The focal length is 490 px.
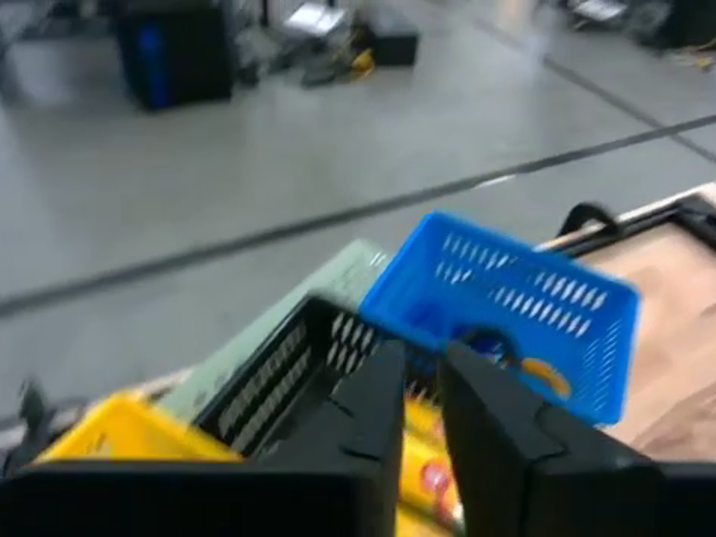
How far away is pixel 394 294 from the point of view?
320 millimetres

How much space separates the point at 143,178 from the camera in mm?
2115

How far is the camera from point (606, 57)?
12.029 feet

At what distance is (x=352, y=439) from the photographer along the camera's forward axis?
0.211ft

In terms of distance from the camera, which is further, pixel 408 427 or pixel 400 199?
pixel 400 199

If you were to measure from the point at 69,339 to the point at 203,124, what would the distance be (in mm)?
1350

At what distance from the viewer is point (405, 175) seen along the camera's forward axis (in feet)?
7.525

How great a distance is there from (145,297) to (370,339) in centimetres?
152.7

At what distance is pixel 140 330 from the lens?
1.543 meters

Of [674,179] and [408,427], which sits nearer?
[408,427]

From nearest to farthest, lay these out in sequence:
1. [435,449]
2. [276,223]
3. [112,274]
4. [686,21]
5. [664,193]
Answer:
[435,449], [112,274], [276,223], [664,193], [686,21]

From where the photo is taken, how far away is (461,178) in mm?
2318

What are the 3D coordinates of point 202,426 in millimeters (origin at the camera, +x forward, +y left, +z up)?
(248, 78, -80)

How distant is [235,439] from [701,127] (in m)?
3.657

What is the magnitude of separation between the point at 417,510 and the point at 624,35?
16.189 ft

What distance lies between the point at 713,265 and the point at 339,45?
292.2 centimetres

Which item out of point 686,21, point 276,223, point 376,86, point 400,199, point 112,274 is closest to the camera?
point 112,274

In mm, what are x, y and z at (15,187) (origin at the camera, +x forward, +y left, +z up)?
(2016, 1383, 328)

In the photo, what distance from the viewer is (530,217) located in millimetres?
2153

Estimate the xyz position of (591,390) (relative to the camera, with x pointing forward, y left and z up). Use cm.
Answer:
(29.6, -14.6, -7.6)

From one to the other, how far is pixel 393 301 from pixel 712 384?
0.432m

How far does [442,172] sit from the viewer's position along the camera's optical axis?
92.43 inches

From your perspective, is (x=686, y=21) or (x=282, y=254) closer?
(x=282, y=254)
